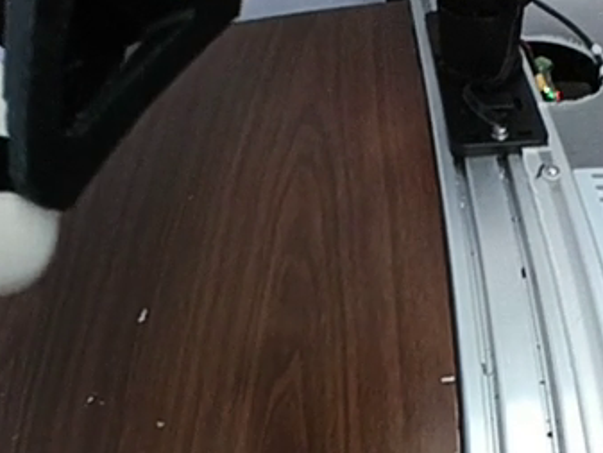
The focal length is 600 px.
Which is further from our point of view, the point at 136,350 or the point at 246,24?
the point at 246,24

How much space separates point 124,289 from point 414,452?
0.211 m

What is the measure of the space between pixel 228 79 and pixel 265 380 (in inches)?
11.99

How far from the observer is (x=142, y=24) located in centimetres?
14.2

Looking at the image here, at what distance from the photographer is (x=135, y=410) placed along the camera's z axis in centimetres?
31.2

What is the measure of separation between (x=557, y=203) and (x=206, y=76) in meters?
0.330

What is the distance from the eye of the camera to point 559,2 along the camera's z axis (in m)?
0.520

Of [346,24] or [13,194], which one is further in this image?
[346,24]

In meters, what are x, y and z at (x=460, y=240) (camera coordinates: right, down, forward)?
(0.095, 0.008, 0.351)

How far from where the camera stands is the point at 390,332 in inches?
12.50

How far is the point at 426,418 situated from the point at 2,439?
24.5 cm

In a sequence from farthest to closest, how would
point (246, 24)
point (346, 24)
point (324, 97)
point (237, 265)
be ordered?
point (246, 24) > point (346, 24) > point (324, 97) > point (237, 265)

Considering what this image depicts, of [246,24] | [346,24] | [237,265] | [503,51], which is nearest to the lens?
[237,265]

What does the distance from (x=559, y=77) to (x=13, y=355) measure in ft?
1.477

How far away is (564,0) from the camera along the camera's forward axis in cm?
52.0

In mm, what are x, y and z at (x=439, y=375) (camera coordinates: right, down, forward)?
(71, 75, 295)

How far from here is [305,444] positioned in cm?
28.2

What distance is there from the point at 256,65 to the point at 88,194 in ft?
0.627

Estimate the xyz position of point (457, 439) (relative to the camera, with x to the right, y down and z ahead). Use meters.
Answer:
(0.075, 0.101, 0.269)

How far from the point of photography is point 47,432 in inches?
12.24

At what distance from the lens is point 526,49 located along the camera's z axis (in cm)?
47.6

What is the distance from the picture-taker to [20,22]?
4.37 inches
